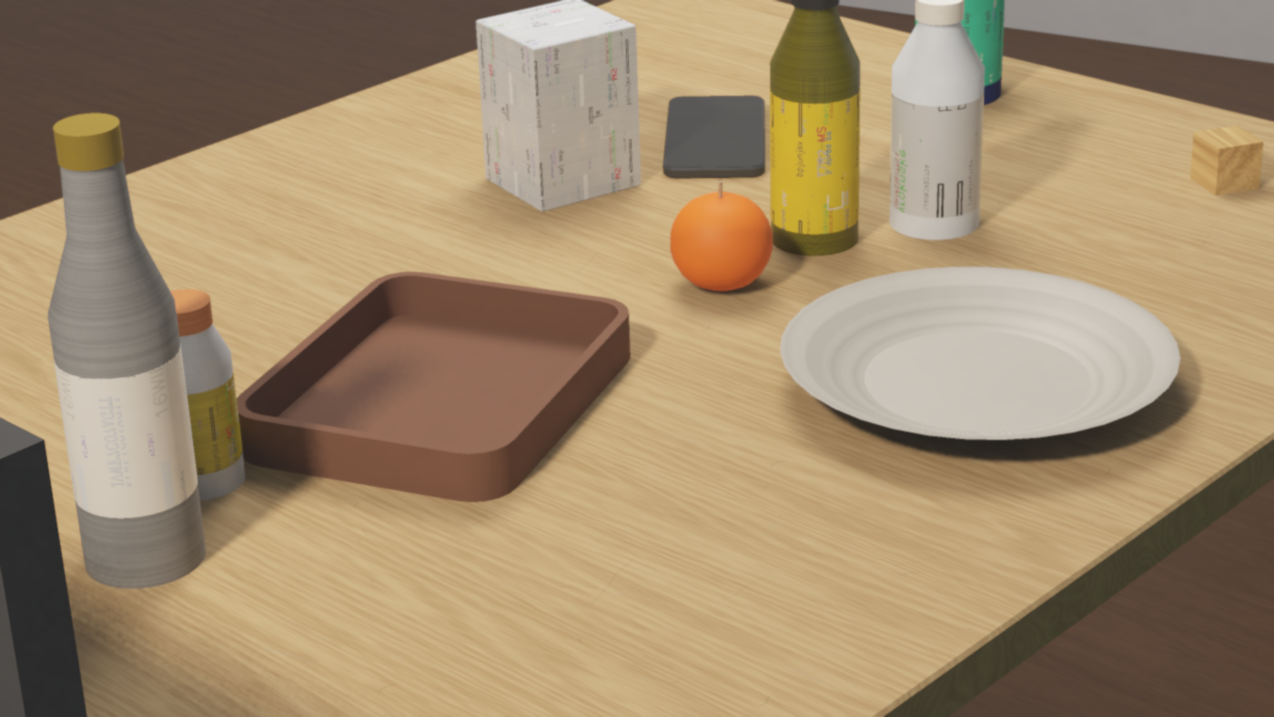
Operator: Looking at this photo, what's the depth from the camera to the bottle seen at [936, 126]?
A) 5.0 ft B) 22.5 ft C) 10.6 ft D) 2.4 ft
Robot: A) 5.0 ft
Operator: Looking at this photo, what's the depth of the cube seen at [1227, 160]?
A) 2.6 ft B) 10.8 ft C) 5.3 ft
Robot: C) 5.3 ft
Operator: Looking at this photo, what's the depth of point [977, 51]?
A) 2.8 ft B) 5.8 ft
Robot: B) 5.8 ft
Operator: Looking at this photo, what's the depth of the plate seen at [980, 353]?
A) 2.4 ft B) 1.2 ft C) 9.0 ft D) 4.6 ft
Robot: D) 4.6 ft
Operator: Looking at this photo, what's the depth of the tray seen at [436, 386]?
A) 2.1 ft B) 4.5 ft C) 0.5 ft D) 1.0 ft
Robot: B) 4.5 ft
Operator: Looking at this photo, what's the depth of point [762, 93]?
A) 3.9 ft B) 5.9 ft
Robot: B) 5.9 ft
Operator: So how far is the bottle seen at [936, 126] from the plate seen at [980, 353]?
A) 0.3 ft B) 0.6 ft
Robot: B) 0.6 ft
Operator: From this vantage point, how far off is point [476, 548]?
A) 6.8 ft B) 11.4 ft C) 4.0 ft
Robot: C) 4.0 ft
